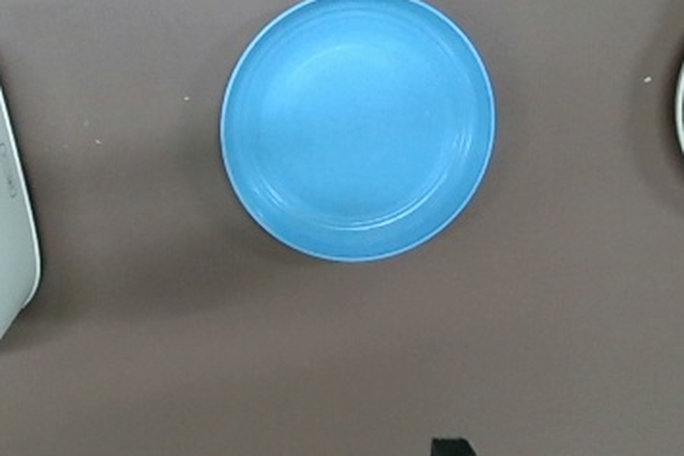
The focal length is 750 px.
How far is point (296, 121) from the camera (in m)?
0.546
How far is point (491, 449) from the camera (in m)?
0.627
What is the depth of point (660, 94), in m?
0.565
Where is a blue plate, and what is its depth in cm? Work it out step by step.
Position in the image: (359, 121)
Opposite edges: (221, 125), (495, 125)
Span in the image = 495 - 221 = 274 px
Actual span ~ 19.9 cm
Distance from the camera = focal length * actual span / span in the image = 750 * 19.9 / 274 = 54.5 cm
